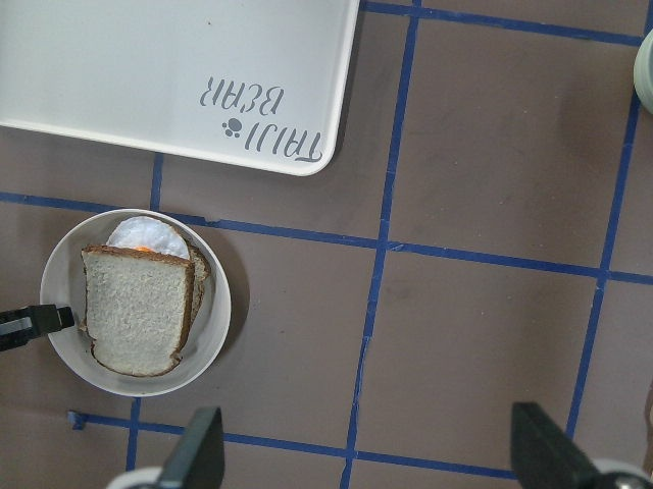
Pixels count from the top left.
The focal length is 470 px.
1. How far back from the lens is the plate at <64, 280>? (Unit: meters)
about 0.50 m
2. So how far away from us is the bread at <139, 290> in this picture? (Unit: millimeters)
about 468 mm
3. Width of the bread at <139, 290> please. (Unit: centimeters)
about 11 cm
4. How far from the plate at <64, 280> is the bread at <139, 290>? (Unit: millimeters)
about 101 mm
